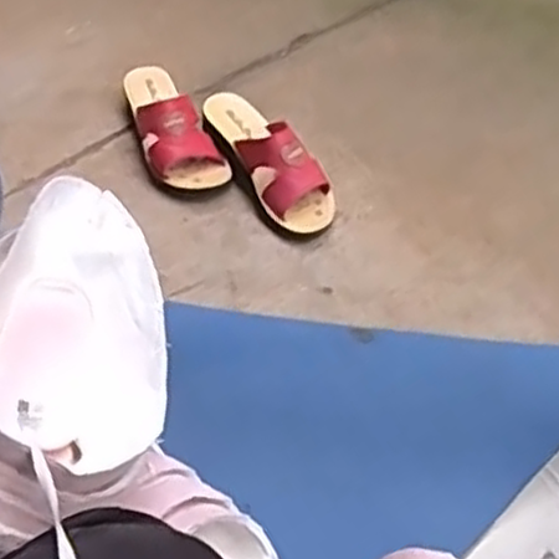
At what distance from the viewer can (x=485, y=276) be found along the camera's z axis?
0.974 metres

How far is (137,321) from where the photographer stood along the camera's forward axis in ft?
2.122

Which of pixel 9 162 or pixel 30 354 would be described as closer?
pixel 30 354

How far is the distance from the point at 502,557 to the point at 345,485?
0.503 feet

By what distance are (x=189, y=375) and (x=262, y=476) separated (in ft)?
0.399

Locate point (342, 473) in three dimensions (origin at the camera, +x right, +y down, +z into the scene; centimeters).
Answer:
(5.9, 18.3, 83.6)

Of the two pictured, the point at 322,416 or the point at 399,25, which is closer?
the point at 322,416

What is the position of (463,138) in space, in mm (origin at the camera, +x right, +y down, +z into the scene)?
(226, -173, 1130)

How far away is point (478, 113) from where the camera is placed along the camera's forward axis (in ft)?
3.766

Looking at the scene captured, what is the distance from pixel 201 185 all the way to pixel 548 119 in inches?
17.23

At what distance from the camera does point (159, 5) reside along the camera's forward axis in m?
1.292

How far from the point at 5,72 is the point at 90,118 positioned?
0.161 metres

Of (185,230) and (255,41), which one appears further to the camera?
(255,41)

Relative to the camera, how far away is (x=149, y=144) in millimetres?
1043

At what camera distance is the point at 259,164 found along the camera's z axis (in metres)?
1.027

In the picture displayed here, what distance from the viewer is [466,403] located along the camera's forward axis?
838 millimetres

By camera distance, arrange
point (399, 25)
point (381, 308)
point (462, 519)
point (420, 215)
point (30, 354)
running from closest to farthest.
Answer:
point (30, 354) → point (462, 519) → point (381, 308) → point (420, 215) → point (399, 25)

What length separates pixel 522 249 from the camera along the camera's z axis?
1.068m

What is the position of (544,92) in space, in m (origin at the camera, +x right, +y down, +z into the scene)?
(0.333, -0.235, 1.168)

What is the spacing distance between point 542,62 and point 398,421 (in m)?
0.597

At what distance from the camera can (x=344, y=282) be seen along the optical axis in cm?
99.3

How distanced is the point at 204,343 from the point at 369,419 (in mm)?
177

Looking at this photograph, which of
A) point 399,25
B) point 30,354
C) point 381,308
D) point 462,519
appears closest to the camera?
point 30,354
